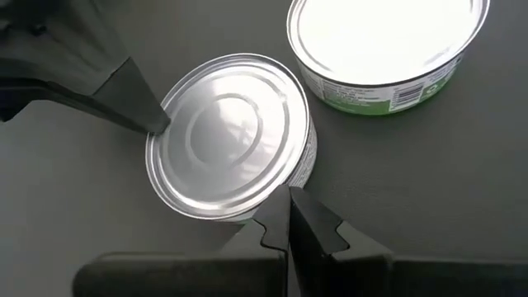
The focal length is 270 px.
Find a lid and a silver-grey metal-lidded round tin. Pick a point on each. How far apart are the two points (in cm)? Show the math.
Lid: at (224, 153), depth ≈ 13.3 cm
Silver-grey metal-lidded round tin: at (378, 48), depth ≈ 12.8 cm
Difference across the image ≈ 9.0 cm
Depth difference = 13.3 - 12.8 = 0.5 cm
Distance = √(difference across the image² + depth difference²) = √(9.0² + 0.5²) = 9.0 cm
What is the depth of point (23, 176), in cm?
23.4
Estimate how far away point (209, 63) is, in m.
0.153
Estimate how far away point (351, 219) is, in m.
0.137
